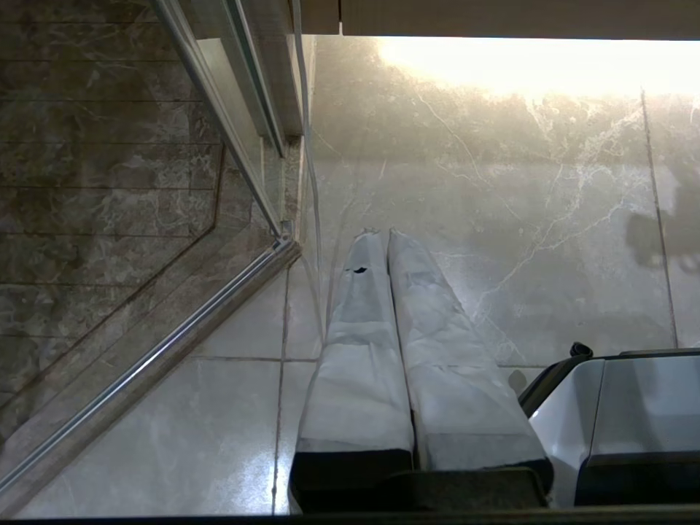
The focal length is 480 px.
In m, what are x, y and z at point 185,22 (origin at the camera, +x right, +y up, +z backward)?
(-0.093, 0.134, -0.263)

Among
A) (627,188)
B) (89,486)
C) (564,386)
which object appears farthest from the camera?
(627,188)

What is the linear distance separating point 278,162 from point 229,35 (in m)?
0.227

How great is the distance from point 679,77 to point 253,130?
22.95 inches

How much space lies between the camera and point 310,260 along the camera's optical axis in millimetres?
603

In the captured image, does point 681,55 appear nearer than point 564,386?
No

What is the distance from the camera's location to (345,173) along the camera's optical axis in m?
0.633

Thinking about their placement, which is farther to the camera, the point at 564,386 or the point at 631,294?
the point at 631,294

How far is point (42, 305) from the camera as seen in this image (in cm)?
56.2

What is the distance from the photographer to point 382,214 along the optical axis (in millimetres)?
616

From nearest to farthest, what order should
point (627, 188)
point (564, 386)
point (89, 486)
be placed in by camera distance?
point (564, 386)
point (89, 486)
point (627, 188)

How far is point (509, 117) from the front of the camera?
0.645 m

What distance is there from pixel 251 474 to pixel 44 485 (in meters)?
0.234

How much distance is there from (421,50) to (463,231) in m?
0.276

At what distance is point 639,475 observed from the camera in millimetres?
350

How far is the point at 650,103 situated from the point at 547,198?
0.658ft

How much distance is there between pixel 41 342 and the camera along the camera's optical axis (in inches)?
21.70

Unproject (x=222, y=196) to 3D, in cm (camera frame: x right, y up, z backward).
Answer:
(-17.0, 8.7, -61.8)

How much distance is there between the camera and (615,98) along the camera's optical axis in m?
0.646

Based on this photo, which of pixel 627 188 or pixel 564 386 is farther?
pixel 627 188

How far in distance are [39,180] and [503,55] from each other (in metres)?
0.649

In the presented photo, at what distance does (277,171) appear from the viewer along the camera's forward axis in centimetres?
60.1

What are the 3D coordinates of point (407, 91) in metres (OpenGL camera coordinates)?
(0.077, 0.237, -0.662)
